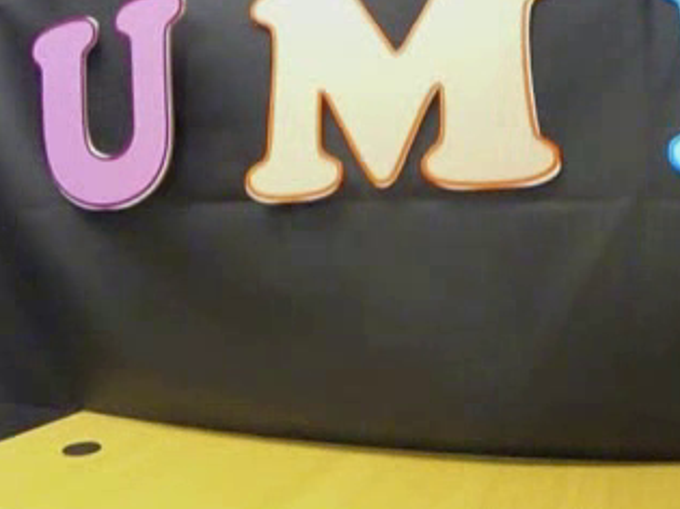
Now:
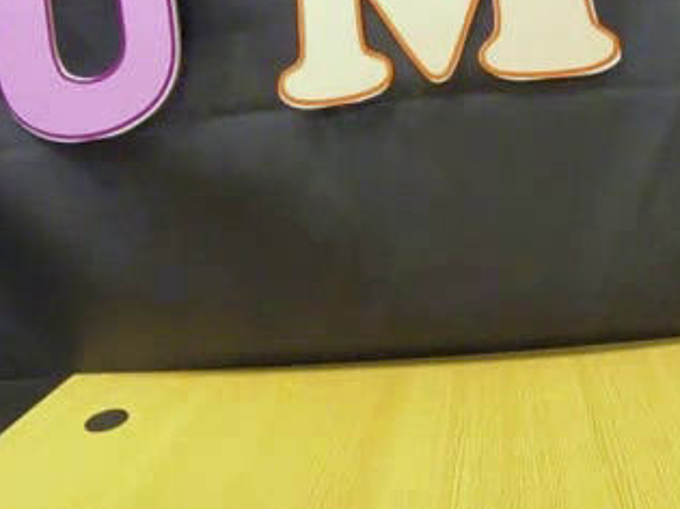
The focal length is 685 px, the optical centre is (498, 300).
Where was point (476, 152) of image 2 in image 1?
[416, 254]
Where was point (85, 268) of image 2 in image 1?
[96, 321]
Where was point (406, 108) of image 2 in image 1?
[355, 209]
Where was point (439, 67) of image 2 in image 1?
[384, 173]
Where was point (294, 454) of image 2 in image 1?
[196, 501]
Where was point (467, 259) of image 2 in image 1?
[399, 356]
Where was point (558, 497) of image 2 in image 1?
out of view
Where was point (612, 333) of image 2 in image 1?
[537, 444]
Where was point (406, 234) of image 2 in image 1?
[347, 325]
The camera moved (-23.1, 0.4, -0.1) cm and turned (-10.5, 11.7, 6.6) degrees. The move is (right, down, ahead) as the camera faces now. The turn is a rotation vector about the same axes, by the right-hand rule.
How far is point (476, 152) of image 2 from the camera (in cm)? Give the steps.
Same point in image 1: (416, 254)
Lens distortion: too large to triangulate
Depth ≈ 69.2 cm
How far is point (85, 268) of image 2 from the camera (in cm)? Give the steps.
Same point in image 1: (96, 321)
Lens distortion: too large to triangulate
Depth ≈ 68.5 cm
